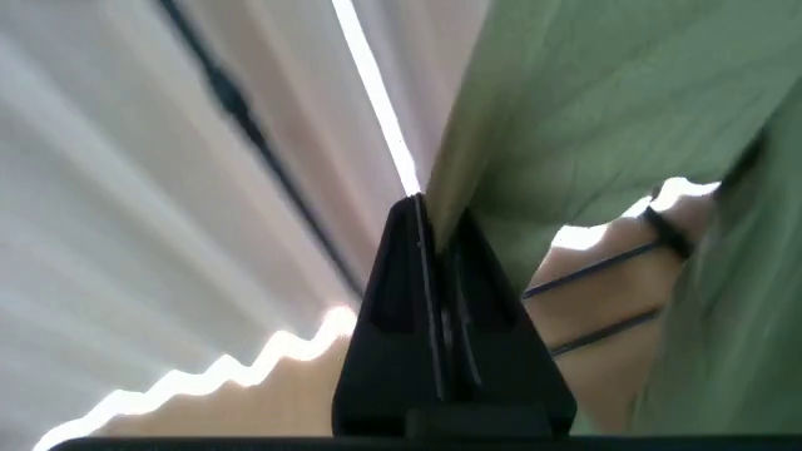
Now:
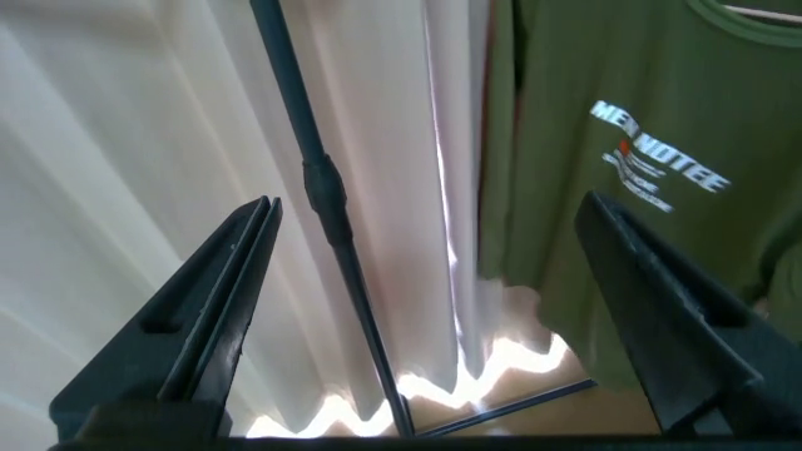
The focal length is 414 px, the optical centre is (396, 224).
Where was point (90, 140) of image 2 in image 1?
[45, 83]
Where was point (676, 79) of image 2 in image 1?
out of view
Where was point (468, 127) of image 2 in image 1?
[381, 29]
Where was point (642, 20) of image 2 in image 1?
out of view
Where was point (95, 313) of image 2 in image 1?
[101, 242]
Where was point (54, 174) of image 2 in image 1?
[29, 119]
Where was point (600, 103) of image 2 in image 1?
out of view
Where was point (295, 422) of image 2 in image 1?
[303, 333]
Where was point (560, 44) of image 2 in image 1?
out of view
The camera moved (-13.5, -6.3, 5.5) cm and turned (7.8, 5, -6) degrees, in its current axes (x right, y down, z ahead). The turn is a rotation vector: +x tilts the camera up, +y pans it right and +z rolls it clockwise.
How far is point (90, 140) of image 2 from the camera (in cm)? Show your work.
In image 1: (45, 83)
Lens distortion: small
Without the rotation = (45, 83) rotated by (-7.8, -5, 6) degrees = (11, 96)
Parallax in x = 11 - 90 = -79 px
Pixels from centre = 11 - 396 = -385 px
Depth = (focal length * move right - pixels from centre * move ahead) / parallax = (414 * (-13.5) - (-385) * 5.5) / (-79) = (-5589 - (-2117.5)) / (-79) = -3471.5 / (-79) = 43.9 cm
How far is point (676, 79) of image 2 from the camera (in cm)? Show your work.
In image 1: out of view, so can't triangulate
Depth by eye ~ 36.3 cm
